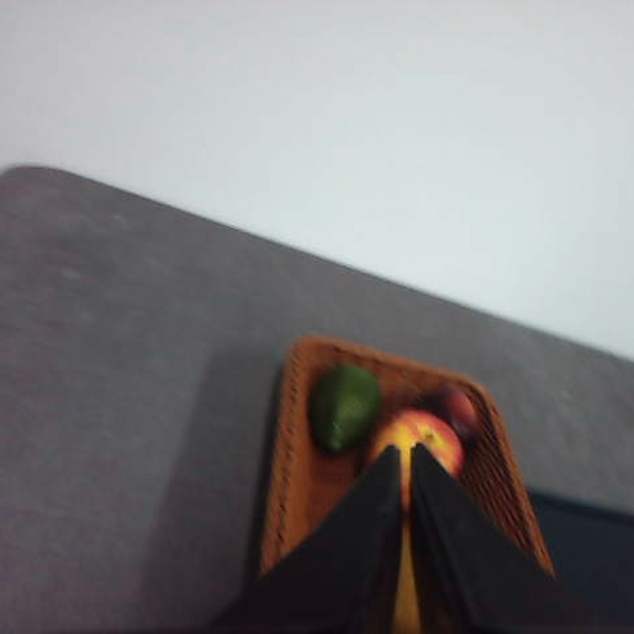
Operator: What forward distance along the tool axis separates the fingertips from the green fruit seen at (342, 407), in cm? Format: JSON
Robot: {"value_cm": 30}
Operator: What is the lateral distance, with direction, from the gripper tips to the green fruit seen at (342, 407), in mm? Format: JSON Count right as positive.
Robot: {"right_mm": -50}
